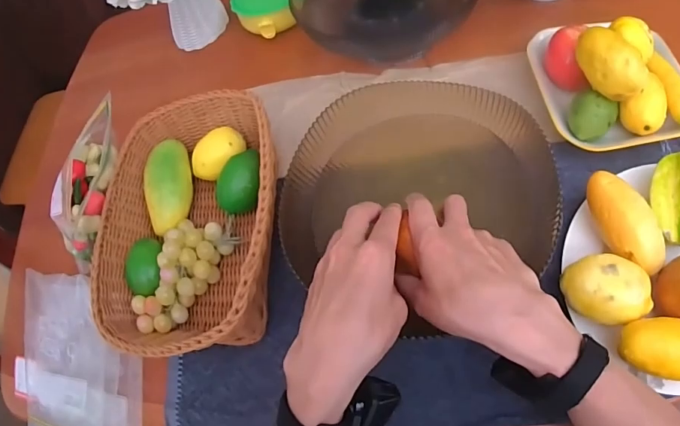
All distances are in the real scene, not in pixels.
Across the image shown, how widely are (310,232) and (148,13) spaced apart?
0.578 meters

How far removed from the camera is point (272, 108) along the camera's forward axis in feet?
1.957

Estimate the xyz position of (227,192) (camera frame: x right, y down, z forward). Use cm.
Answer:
(-12.3, -1.8, 49.4)

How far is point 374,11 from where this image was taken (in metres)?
0.555

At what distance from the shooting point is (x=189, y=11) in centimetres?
66.7

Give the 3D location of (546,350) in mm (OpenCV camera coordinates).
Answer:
(131, 96, 279)

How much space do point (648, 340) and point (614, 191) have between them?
14.2 centimetres

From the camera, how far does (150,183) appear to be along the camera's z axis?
0.507 metres

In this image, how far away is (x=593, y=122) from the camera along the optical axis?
429 millimetres

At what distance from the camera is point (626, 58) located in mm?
378

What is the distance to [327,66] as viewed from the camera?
0.624m

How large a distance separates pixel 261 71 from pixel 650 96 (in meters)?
0.528

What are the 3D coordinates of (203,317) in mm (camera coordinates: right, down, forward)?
(-156, 115, 491)

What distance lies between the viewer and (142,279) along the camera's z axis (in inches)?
18.75

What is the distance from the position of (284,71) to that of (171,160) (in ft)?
0.725

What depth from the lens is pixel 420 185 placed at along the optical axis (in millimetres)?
457
